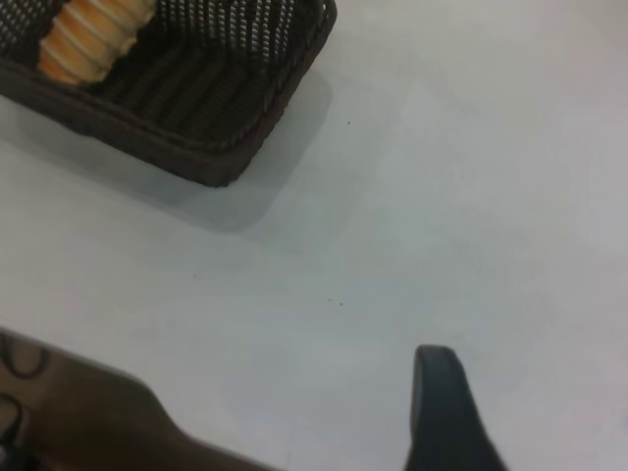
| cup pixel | cup not visible |
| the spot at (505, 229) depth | 503 millimeters |
